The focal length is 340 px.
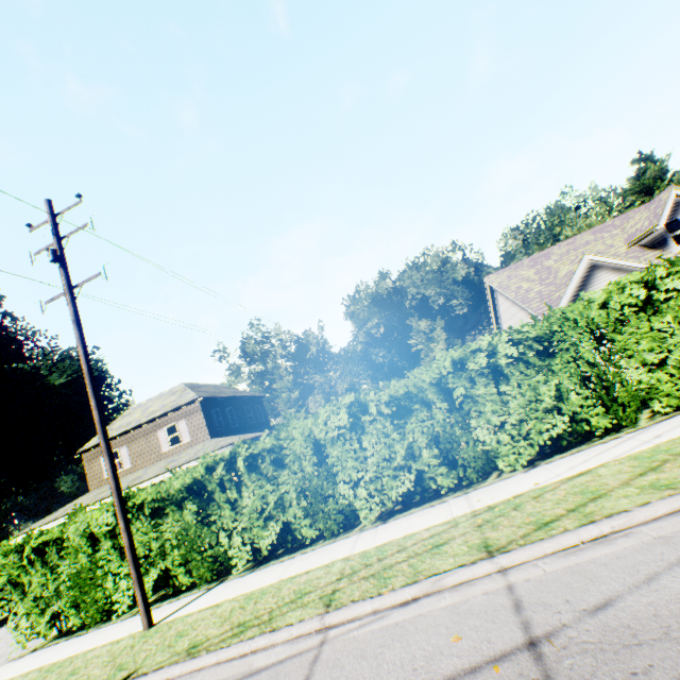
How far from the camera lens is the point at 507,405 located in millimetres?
8117

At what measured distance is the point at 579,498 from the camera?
5.50 metres

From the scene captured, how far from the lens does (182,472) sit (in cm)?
991

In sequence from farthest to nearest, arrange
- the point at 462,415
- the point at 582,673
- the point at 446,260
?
1. the point at 446,260
2. the point at 462,415
3. the point at 582,673

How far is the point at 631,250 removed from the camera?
61.5 feet

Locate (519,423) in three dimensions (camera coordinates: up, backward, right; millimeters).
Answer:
(-1950, -7949, 4186)

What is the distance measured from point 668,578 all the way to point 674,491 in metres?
1.75

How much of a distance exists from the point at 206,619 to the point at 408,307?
55689 millimetres

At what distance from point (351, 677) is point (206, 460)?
6.96 meters

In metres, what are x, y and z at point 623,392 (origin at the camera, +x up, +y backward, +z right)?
(-1.16, -7.51, 6.25)

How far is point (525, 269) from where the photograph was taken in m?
22.0

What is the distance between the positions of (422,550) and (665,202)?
20974 mm

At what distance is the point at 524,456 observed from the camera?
7.69 meters

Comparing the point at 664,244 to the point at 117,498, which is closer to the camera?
the point at 117,498

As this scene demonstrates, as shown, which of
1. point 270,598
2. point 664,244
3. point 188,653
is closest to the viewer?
point 188,653

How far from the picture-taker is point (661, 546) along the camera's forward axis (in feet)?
12.9

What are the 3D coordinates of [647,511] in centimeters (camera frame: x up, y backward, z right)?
(-227, -449, 406)

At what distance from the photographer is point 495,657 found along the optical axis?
3.39 meters

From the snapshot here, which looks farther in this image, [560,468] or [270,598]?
[560,468]

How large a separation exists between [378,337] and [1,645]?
161ft

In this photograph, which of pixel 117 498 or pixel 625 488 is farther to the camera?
pixel 117 498

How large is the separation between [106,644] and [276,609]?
5139 millimetres

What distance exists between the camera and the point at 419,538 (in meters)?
6.54
